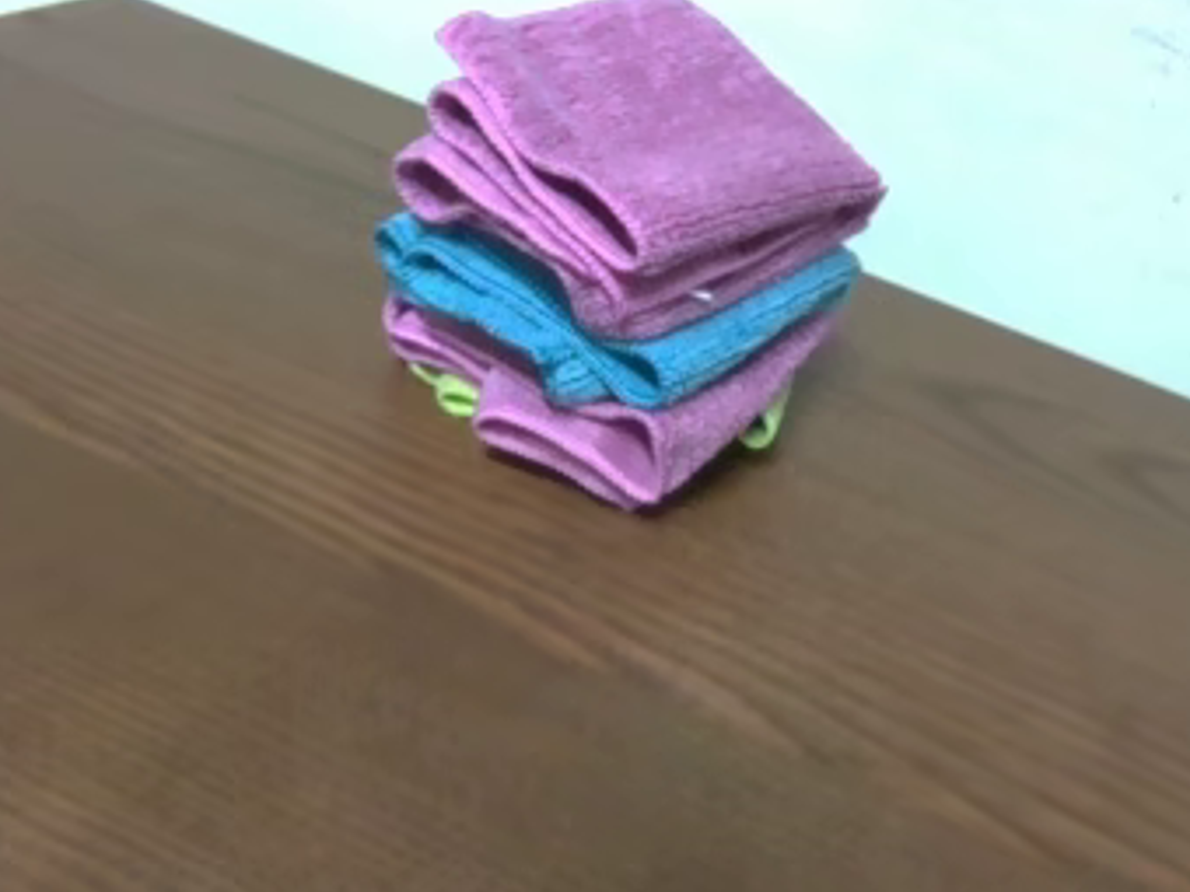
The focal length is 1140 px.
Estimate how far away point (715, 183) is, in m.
0.356
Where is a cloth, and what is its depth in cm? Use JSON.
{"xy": [624, 148], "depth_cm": 35.0}
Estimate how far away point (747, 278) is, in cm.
38.0
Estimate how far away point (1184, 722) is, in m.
0.384
